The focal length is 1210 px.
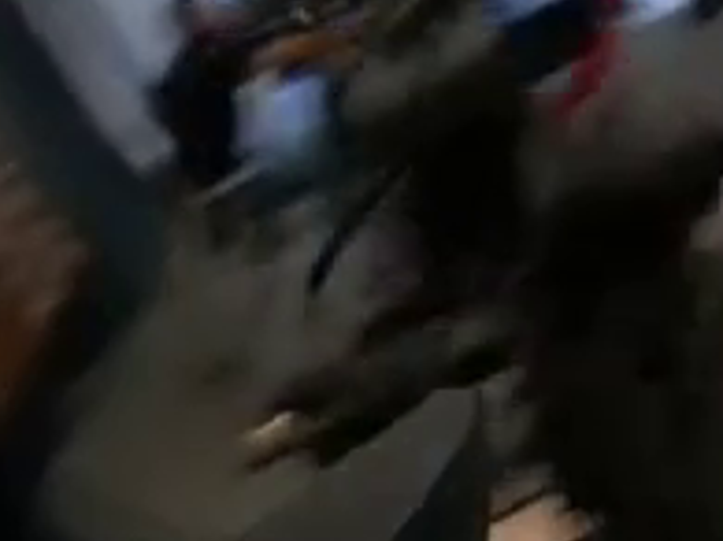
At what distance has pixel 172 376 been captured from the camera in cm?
477.5

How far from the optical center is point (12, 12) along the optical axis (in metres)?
5.473

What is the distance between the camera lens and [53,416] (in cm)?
464.2

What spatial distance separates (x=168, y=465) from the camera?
4.069 m
